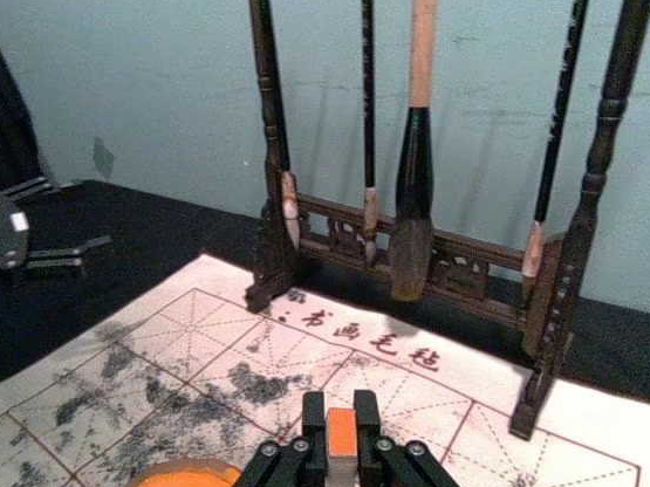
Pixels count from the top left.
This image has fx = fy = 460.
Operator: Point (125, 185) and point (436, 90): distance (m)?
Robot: 0.561
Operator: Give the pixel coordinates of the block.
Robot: (341, 434)
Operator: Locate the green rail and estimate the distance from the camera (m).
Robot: no green rail in this image
